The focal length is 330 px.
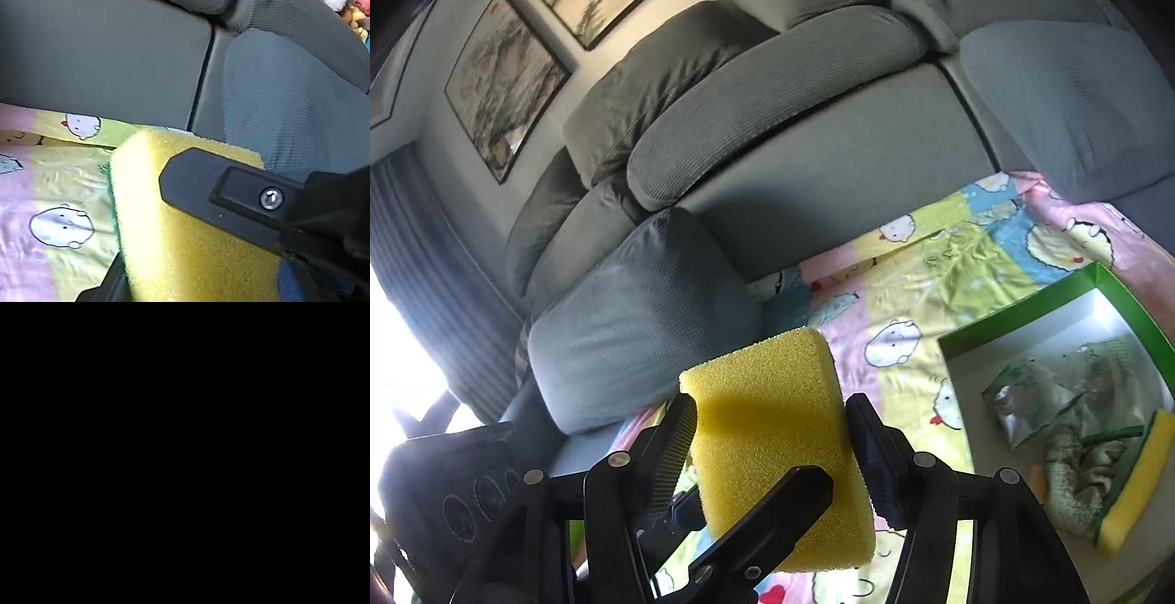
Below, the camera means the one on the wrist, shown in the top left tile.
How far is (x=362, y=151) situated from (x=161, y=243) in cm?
86.7

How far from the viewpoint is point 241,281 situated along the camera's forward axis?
0.319 feet

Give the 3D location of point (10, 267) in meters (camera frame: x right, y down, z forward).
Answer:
(-0.175, 0.110, 0.278)

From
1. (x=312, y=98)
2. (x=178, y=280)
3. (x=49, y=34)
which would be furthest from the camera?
(x=312, y=98)

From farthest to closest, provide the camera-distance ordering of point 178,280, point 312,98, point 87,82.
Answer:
point 312,98 > point 87,82 > point 178,280

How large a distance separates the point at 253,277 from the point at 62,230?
0.308 m

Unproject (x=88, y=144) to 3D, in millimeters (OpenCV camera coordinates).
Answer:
(-178, -13, 592)

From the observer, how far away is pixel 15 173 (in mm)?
410

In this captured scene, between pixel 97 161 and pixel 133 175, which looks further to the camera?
pixel 97 161

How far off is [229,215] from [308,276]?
36 millimetres

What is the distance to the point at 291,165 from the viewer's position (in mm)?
631

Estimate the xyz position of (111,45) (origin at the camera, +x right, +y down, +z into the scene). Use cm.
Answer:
(-14.2, -20.0, 59.4)

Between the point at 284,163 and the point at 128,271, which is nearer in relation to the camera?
the point at 128,271

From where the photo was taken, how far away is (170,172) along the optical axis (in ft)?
0.297

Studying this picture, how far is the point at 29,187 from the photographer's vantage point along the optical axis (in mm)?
404

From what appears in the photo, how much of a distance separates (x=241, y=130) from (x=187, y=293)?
57.0cm

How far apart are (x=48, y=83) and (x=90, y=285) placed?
15.15 inches

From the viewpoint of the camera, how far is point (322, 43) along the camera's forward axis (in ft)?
2.712

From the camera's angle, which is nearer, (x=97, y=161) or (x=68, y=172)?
(x=68, y=172)

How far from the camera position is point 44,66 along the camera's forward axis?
535mm

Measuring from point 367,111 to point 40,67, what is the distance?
832 millimetres

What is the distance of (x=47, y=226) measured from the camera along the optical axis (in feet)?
1.156

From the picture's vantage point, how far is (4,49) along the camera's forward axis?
0.487 m
